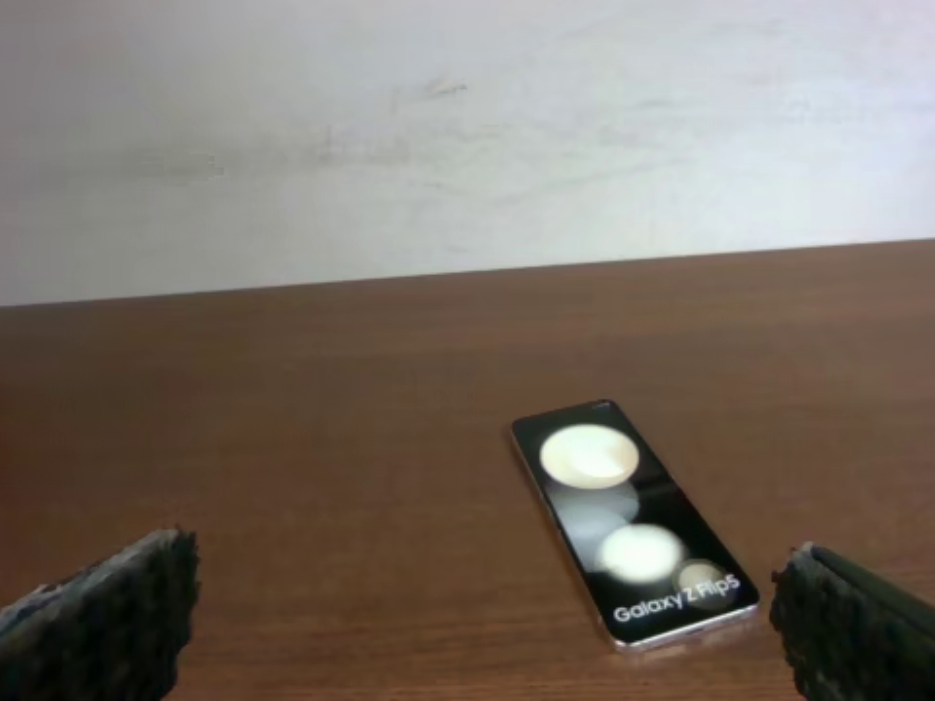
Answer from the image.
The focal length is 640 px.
The lateral move that lines the hand up with the black phone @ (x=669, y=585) is 8 centimeters right.
